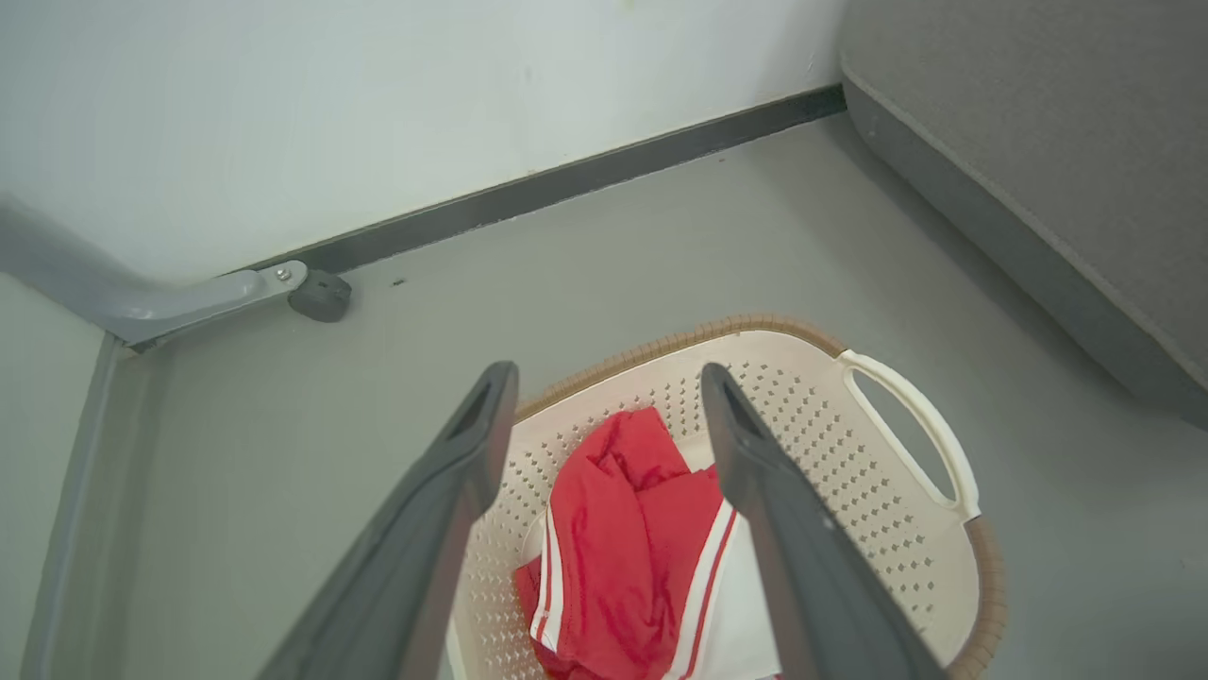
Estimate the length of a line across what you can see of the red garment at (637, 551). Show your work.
True size ≈ 11.5 cm
Edge pixels: (545, 527), (718, 572)
Apparent size = √((718 − 545)² + (572 − 527)²) = 179 px
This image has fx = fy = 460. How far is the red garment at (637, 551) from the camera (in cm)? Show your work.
Distance = focal length × true size ÷ apparent size = 460 × 11.5 ÷ 179 = 29.6 cm
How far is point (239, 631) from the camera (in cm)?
36.1
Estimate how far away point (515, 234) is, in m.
0.568
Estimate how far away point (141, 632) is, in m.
0.361
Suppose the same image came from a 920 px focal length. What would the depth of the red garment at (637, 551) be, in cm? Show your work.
Distance = focal length × true size ÷ apparent size = 920 × 11.5 ÷ 179 = 59.1 cm
